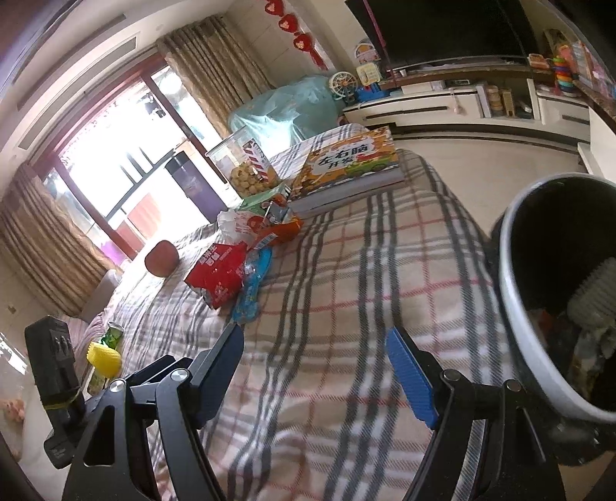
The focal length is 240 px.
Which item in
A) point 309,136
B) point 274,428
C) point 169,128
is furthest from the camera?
point 169,128

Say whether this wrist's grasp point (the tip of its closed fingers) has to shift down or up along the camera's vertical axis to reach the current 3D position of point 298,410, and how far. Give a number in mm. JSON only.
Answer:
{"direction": "down", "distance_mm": 61}

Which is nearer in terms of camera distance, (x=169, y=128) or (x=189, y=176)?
(x=189, y=176)

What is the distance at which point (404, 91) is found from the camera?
3.943 feet

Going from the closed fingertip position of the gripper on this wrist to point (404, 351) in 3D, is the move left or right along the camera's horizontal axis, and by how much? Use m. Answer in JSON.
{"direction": "right", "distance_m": 0.037}

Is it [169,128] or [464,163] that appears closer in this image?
[464,163]

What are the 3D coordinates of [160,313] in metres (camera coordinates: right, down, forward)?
(-0.275, 0.088, 0.362)

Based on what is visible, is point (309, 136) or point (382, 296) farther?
point (309, 136)

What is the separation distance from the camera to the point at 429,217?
0.189 m

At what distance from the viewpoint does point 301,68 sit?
1739 millimetres

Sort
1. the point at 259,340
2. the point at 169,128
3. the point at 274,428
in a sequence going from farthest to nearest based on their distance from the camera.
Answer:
the point at 169,128 > the point at 259,340 > the point at 274,428

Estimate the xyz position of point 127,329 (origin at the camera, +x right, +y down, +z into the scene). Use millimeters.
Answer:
(-449, 155, 432)

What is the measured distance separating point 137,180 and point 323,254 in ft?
11.267

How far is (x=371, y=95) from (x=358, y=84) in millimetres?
204

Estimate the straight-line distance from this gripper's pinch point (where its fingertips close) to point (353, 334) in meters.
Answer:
0.044

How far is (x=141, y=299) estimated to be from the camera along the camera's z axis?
50.0 centimetres

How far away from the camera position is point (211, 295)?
0.242m

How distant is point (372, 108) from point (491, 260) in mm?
1788

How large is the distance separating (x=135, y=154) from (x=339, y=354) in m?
3.571

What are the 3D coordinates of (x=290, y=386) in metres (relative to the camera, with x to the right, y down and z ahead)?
(-0.015, 0.087, 0.155)

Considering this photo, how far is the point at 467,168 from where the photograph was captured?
95.1 cm

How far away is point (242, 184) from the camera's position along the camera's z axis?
0.432 metres

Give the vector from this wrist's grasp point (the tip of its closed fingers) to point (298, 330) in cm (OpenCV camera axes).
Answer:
(-1.2, 1.7, 5.9)

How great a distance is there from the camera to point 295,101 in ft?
5.391

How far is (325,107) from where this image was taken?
1.602 meters

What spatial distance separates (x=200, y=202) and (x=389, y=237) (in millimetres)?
477

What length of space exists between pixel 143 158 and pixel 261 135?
6.413 ft
